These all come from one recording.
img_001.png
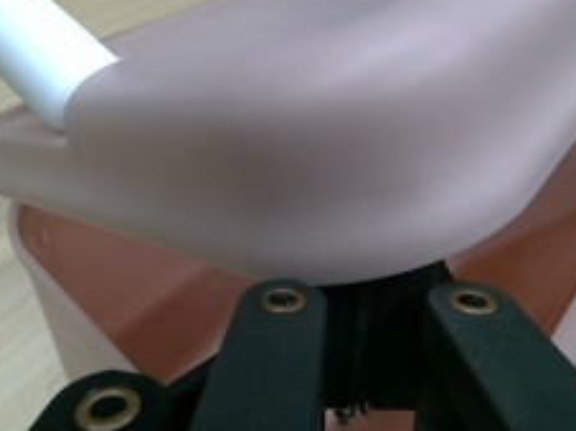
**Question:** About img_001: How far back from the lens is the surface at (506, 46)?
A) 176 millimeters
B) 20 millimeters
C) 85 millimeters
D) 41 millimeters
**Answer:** C

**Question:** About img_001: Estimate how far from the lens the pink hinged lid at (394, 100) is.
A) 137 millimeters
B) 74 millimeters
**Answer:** B

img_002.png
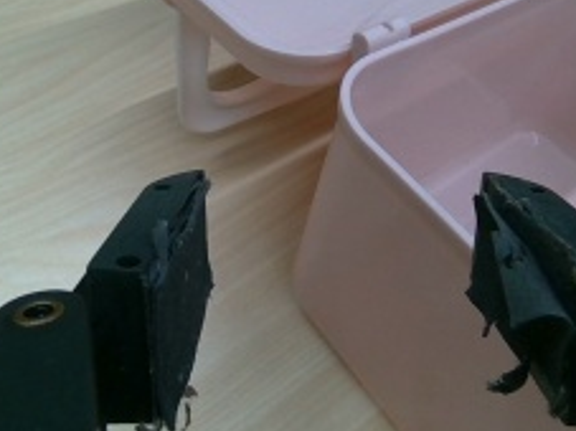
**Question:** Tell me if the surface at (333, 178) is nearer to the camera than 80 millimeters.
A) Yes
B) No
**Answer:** B

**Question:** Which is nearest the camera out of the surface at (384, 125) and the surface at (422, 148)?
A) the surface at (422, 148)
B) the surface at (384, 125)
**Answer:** B

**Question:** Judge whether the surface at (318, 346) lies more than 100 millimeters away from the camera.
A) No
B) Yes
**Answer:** B

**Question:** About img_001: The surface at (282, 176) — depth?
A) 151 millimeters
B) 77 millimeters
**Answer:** B

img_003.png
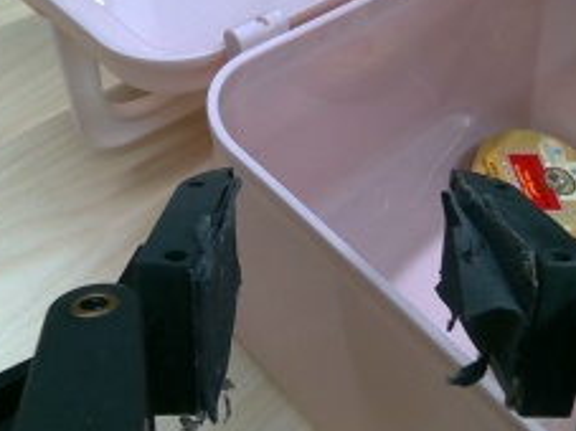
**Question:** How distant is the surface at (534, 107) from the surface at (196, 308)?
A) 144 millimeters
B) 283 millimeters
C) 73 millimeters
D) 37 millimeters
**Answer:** B

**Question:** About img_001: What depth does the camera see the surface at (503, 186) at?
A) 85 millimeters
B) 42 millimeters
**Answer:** A

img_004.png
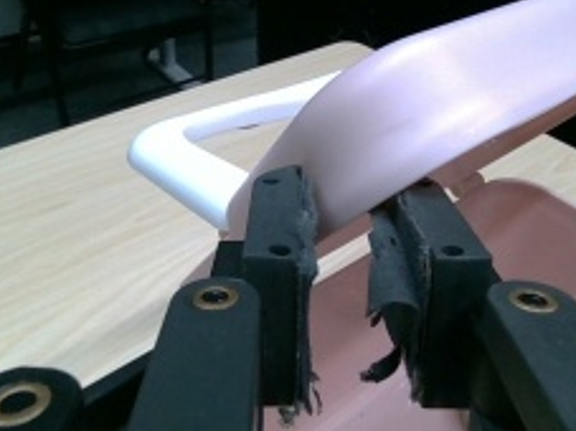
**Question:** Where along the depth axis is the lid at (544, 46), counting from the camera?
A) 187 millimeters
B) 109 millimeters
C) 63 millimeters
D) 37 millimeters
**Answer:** B

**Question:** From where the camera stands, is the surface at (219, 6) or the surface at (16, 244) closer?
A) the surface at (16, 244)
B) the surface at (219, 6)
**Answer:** A

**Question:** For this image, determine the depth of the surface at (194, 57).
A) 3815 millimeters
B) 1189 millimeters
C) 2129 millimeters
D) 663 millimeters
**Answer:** C

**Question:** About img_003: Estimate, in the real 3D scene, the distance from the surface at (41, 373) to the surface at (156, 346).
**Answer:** 19 millimeters.

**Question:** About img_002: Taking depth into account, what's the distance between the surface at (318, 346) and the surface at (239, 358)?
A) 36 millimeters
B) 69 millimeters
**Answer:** A

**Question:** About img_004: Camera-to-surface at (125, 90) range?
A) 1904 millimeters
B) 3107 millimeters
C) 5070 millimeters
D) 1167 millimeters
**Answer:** A

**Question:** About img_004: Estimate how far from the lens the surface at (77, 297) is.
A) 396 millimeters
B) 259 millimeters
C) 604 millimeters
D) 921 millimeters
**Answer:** A

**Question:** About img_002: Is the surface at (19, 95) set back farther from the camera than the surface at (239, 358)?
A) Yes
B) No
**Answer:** A

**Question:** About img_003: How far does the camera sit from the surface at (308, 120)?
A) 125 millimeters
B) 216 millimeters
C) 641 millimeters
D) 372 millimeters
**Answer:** B

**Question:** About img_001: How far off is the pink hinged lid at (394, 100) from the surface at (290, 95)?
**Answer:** 14 millimeters.

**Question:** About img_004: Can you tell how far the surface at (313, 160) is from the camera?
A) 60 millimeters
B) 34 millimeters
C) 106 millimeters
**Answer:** C

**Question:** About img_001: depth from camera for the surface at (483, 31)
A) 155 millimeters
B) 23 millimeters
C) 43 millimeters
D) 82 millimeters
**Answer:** D

